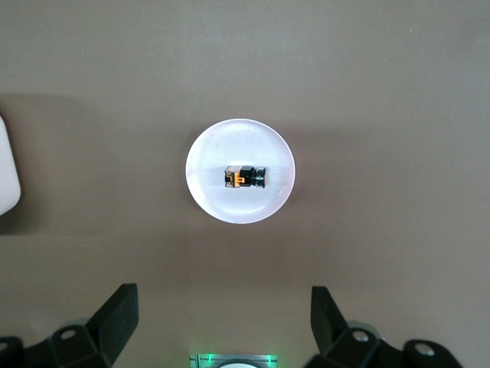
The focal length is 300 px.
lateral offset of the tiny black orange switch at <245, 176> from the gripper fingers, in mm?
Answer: right by 12 millimeters
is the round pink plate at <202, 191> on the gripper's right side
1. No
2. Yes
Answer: 1.
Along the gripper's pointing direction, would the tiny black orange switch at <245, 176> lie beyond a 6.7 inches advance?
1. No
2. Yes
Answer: 2.
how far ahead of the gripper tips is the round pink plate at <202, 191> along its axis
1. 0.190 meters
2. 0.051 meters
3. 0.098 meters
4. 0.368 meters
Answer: 4.
